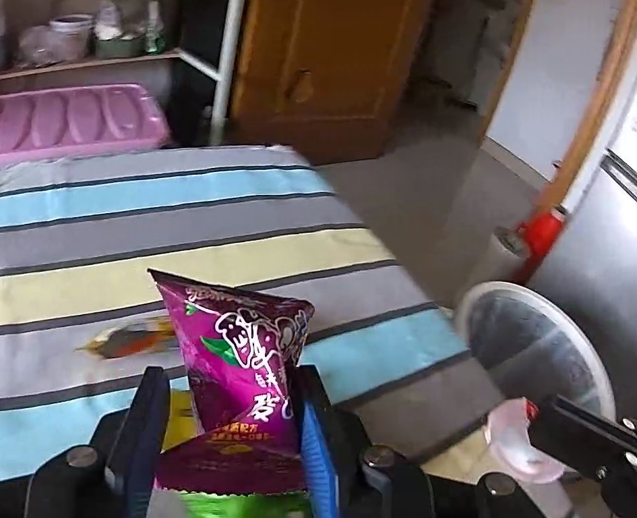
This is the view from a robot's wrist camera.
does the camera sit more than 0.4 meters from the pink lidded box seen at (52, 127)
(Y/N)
Y
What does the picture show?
A gripper is around a snack packet at a table with a striped cover, with a bin, a wooden door and a silver appliance in the room behind.
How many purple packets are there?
There is one purple packet.
